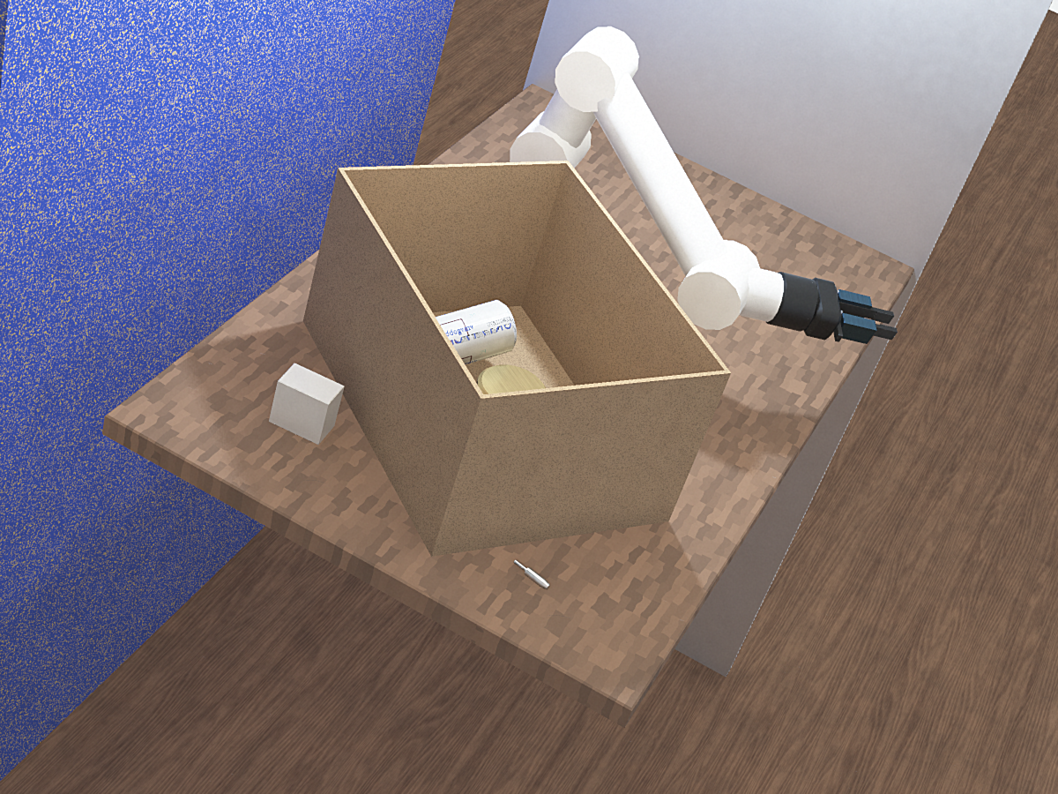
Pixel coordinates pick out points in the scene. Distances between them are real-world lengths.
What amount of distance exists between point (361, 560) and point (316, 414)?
0.616ft

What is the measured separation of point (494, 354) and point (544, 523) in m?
0.264

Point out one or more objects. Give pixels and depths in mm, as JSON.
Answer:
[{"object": "block", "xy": [306, 403], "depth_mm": 1960}]

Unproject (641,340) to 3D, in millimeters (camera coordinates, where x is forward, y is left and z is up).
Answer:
(2046, -128, 65)

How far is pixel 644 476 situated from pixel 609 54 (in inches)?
20.79

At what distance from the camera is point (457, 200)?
2121 millimetres

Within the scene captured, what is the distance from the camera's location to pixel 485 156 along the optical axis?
2.554 meters

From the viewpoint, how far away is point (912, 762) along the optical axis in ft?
10.218

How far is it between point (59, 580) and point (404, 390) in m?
0.784

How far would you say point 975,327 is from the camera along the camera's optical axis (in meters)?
4.289

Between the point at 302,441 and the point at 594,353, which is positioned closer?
the point at 302,441

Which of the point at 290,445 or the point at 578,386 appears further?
the point at 290,445

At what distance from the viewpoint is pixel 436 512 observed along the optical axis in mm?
1874

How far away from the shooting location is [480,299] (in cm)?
224.9

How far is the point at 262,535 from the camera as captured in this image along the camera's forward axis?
3130mm

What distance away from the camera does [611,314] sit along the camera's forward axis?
82.59 inches

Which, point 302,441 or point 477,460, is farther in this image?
point 302,441

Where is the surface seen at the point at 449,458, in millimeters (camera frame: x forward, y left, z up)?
(1837, 82, -63)
